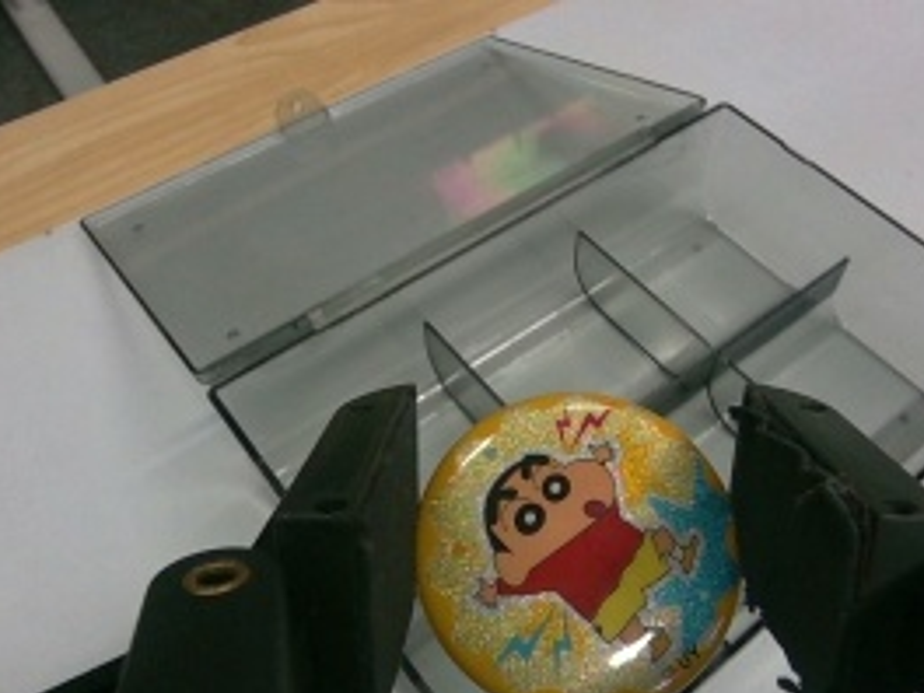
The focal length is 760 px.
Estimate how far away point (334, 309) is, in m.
0.20
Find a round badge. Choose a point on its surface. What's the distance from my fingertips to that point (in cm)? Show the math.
Where the fingertips would meet: pixel (575, 433), depth ≈ 11.2 cm
Round badge: pixel (575, 568), depth ≈ 8.8 cm
Forward = object depth − fingertip depth = 8.8 − 11.2 = -2.4 cm
Right of the fingertips ≈ -0.2 cm
Down from the fingertips ≈ 1.5 cm
Distance = √(forward² + right² + down²) = √((-2.4)² + (-0.2)² + 1.5²) = 2.8 cm
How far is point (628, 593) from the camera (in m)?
0.09
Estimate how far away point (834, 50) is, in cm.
33.3
